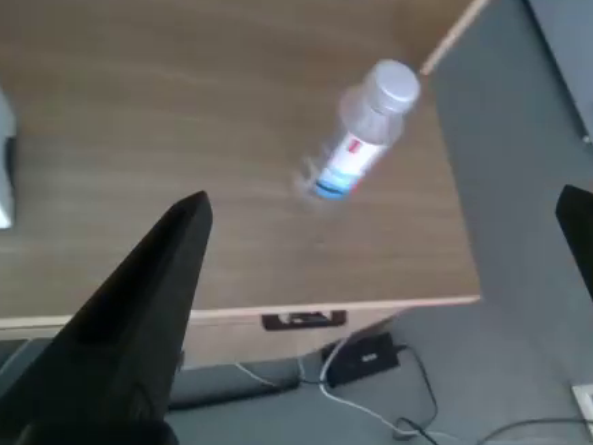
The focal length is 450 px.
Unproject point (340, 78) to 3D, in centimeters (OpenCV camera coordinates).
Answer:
(5.9, -19.1, 58.7)

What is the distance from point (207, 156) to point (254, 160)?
49 mm

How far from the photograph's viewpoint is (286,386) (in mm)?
1045

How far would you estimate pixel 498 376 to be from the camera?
1270 millimetres

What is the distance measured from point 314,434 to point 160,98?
2.768ft

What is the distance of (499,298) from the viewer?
1.403 metres

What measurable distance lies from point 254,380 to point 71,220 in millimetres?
734

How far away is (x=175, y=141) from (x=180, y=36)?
0.143 m

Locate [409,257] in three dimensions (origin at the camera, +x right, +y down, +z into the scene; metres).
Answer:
(0.136, 0.041, 0.519)

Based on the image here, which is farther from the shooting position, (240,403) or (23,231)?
(240,403)

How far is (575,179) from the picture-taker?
5.985 feet

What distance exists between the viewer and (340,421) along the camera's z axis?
3.479ft

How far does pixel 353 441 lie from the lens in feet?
3.434

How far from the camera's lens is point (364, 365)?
44.29 inches

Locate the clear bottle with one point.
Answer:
(357,137)

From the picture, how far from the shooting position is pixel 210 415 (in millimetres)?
970

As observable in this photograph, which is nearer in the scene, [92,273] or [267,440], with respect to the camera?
[92,273]

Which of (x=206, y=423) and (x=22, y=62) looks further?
(x=206, y=423)
